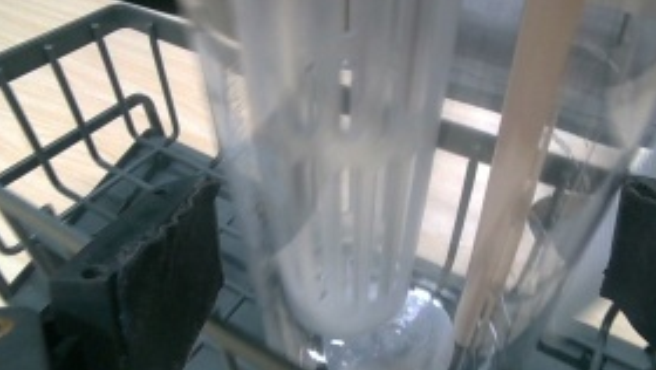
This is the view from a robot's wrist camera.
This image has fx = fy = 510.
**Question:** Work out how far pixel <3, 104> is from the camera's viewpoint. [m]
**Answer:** Somewhere near 0.341 m.

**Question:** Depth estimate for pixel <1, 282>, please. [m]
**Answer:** Close to 0.213 m.

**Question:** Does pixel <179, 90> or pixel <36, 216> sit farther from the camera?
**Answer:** That's pixel <179, 90>.

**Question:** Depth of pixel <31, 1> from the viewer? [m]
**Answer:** The depth is 0.456 m.

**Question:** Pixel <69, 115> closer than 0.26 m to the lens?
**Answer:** Nope

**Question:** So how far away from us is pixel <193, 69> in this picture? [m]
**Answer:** It's about 0.371 m away.

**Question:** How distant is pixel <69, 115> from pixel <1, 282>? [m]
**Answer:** About 0.149 m, straight-line.

